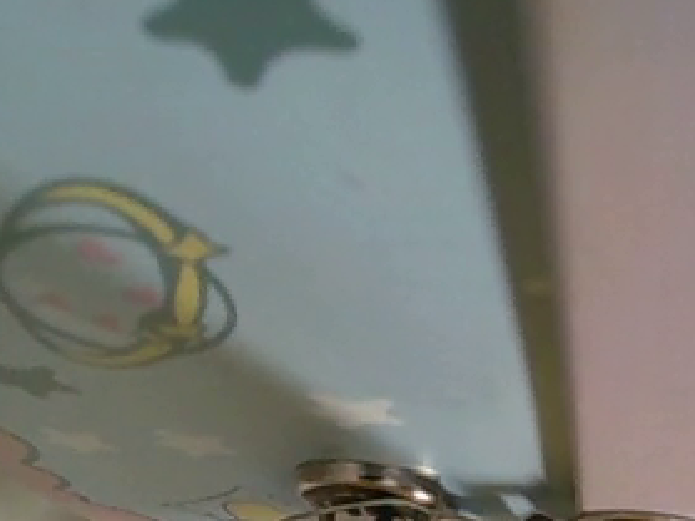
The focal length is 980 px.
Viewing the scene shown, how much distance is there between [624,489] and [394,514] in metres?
0.020

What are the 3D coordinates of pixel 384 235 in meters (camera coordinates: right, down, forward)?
(0.002, -0.001, 0.057)

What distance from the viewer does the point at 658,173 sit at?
0.050m

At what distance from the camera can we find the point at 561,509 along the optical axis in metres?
0.087

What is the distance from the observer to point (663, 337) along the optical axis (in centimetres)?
6.2

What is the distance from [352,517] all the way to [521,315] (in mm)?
34

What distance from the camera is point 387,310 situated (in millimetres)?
63

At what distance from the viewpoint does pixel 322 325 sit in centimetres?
6.6

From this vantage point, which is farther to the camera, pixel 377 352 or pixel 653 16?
pixel 377 352

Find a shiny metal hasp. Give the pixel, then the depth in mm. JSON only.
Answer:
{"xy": [397, 489], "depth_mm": 84}

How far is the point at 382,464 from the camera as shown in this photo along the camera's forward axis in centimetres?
8.4

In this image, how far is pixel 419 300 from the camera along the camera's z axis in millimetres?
62

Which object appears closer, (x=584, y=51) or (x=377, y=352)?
(x=584, y=51)

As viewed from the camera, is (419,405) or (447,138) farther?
(419,405)

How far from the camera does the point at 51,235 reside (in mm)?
62

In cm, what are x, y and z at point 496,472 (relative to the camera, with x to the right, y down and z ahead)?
(1.3, 1.8, 8.2)
